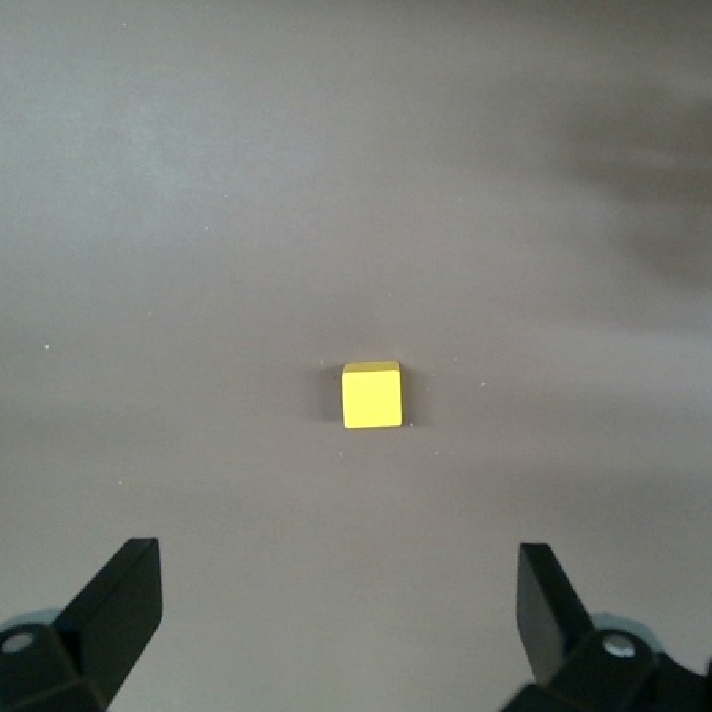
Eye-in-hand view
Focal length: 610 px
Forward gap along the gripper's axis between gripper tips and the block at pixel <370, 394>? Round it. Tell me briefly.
About 36 cm, forward only.

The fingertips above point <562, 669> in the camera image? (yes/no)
Yes.

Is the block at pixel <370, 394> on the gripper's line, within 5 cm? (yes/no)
yes

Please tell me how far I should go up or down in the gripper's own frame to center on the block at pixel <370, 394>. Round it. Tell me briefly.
You'd move 3 cm down.

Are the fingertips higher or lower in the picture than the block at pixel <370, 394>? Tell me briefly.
In the picture, the fingertips appear lower than the block at pixel <370, 394>.

